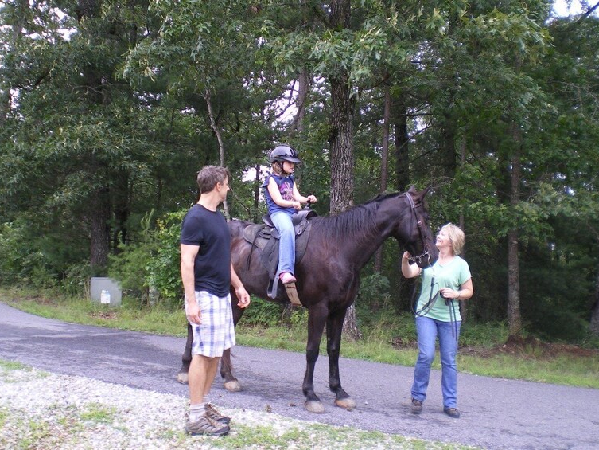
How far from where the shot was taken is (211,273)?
429 cm

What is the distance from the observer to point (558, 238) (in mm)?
15700

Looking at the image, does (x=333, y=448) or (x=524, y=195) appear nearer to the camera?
(x=333, y=448)

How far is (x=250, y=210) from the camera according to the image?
15.1 metres

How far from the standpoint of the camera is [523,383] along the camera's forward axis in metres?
7.59

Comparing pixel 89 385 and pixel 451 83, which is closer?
pixel 89 385

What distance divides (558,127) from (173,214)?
31.8ft

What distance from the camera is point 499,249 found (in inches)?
660

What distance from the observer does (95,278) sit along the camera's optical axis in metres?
14.5

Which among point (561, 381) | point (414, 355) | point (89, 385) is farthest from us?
point (414, 355)

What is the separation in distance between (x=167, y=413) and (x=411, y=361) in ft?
16.9

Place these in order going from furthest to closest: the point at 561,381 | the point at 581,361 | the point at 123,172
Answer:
the point at 123,172 > the point at 581,361 > the point at 561,381

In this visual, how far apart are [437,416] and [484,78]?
7.83 m

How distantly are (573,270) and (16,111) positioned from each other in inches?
727

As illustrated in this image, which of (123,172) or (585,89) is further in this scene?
(123,172)

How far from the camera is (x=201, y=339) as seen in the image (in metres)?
4.23

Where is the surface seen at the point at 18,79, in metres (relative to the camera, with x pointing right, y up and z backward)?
(-8.35, 4.33, -15.76)

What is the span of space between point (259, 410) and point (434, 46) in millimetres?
8338

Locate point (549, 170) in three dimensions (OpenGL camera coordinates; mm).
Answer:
(6354, 1376, -13382)

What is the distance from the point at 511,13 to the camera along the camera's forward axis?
920 centimetres

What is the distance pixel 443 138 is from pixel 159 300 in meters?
9.79

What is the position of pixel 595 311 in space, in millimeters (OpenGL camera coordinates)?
(9696, -2841, -17224)

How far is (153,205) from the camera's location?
1741cm
